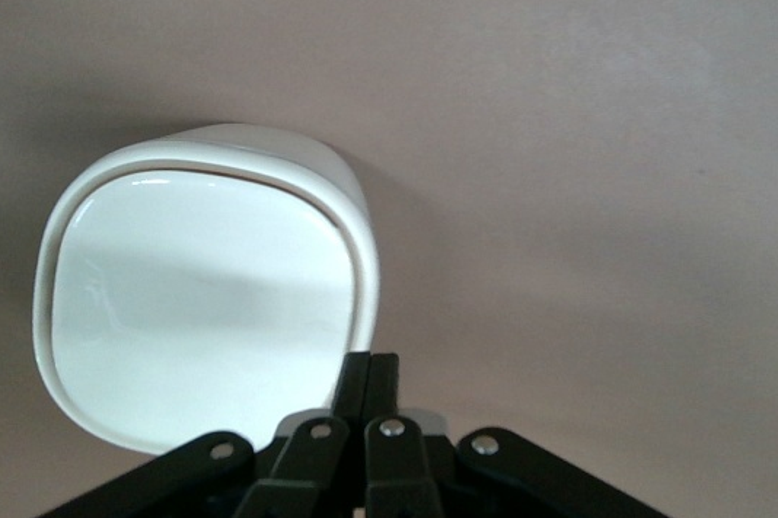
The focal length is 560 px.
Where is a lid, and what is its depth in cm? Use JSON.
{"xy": [209, 271], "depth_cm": 20.6}
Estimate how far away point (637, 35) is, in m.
0.333
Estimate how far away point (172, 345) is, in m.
0.212
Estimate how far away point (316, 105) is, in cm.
32.5
